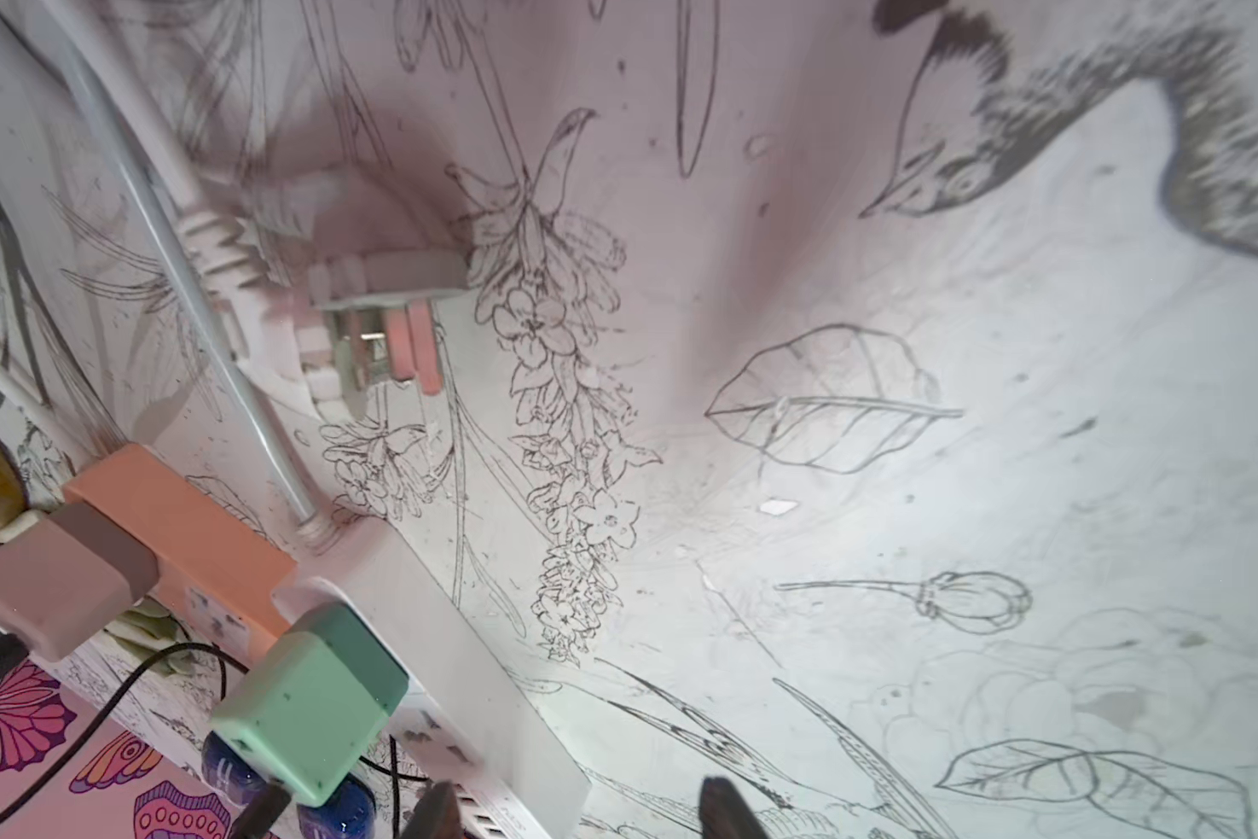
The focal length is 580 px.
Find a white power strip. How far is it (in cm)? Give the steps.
Location: (477, 738)
Edges: (322, 553), (567, 836)
Size in pixels = sqrt((567 - 322)**2 + (836 - 553)**2) = 374 px
True size ~ 15.0 cm
Depth = focal length * true size / size in pixels = 580 * 15.0 / 374 = 23.3 cm
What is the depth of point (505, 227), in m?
0.13
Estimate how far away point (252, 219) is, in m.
0.14
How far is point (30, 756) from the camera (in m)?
0.68
